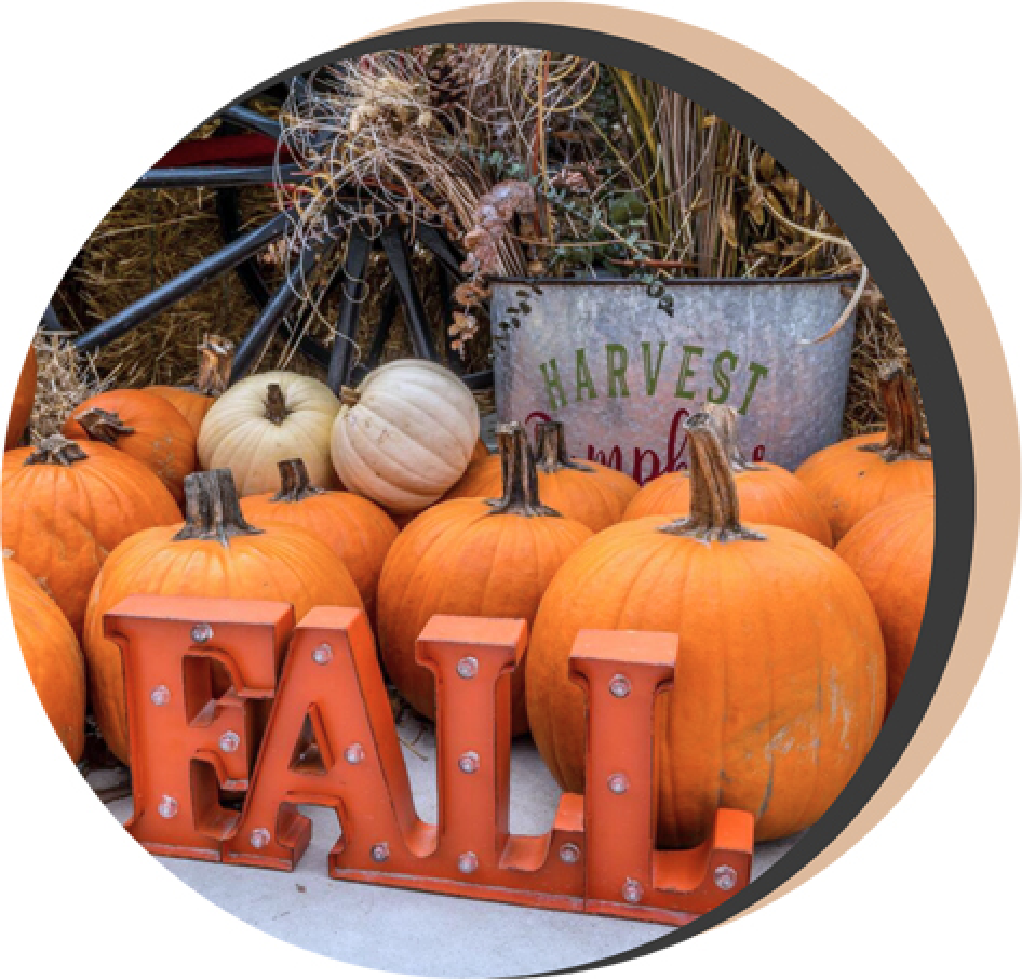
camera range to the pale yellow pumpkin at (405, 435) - 1.57 m
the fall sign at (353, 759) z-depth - 1.21 m
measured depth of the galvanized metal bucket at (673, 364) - 1.65 m
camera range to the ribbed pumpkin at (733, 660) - 1.17 m
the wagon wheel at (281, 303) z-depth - 1.95 m
